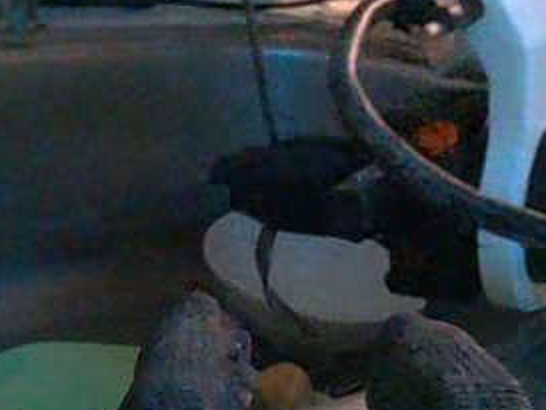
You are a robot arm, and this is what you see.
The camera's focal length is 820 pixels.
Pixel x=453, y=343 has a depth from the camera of 0.088 m.
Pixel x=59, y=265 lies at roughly 0.551 m from the camera.
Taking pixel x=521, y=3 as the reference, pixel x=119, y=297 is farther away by 0.344 m.
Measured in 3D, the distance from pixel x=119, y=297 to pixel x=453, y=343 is 0.493 m.
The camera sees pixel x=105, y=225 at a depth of 0.574 m.
